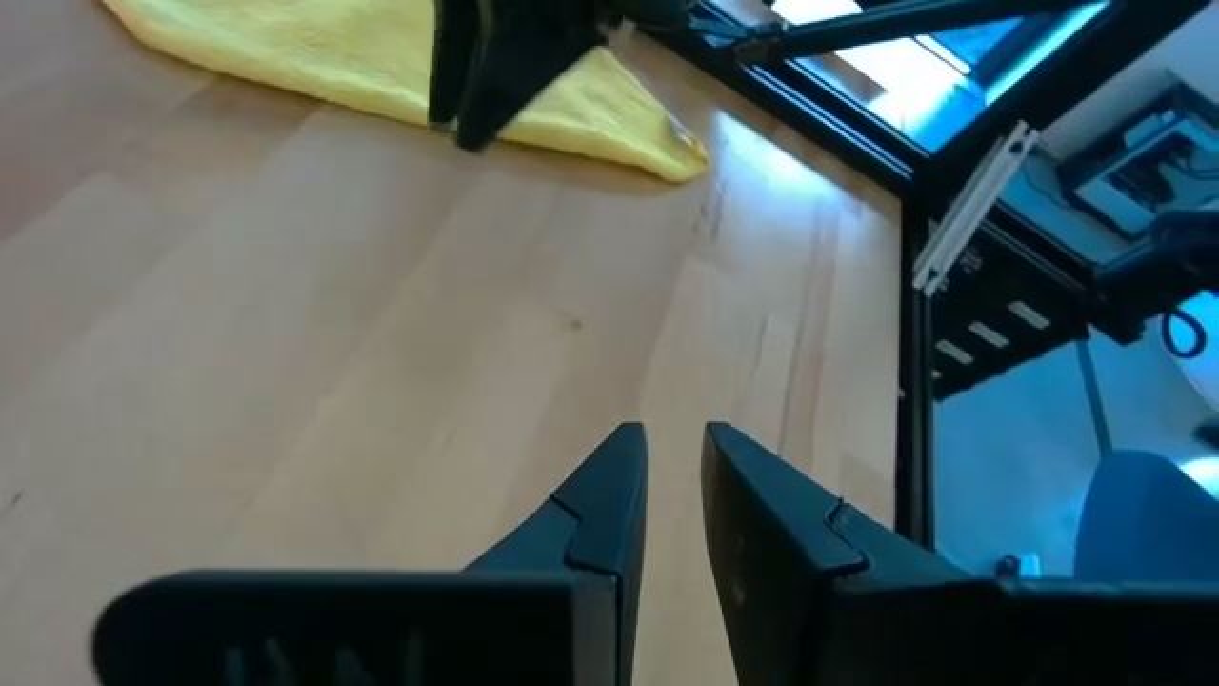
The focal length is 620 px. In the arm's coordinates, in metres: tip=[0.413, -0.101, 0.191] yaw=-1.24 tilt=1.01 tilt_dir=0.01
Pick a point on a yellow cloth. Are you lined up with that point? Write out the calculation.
Yellow cloth: at (339, 50)
Going straight down, the gripper lands at: (434, 627)
Gap right in the image: about -0.111 m
Gap up in the image: about 0.311 m
Image right, in the arm's axes = (cos(yaw), sin(yaw)) = (cos(-1.24), sin(-1.24)) = (0.325, -0.946)
Image up, in the arm's axes = (-sin(yaw), cos(yaw)) = (0.946, 0.325)
Move = gap right * image right + gap up * image up = -0.111 * (0.325, -0.946) + 0.311 * (0.946, 0.325) = (0.258, 0.206) m
New position = tip + move = (0.413, -0.101) + (0.258, 0.206) = (0.671, 0.105) m
Length of the move = sqrt(0.258^2 + 0.206^2) = 0.330 m
Lined up (within 0.02 m)? 0.330 >= 0.02, so no
